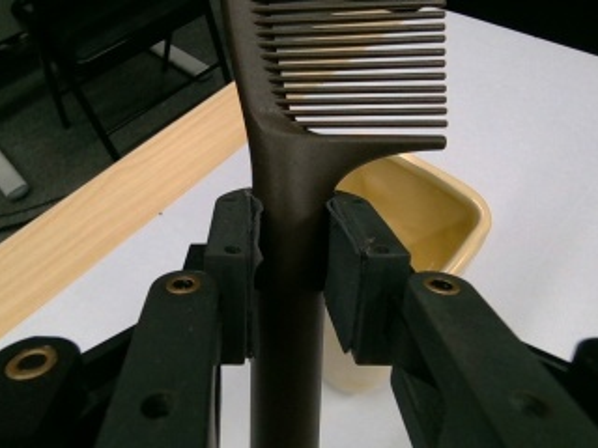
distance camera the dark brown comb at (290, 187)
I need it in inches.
3.9

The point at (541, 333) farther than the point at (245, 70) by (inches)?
6.1

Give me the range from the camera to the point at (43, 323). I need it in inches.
10.3

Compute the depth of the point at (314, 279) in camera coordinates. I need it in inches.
4.1

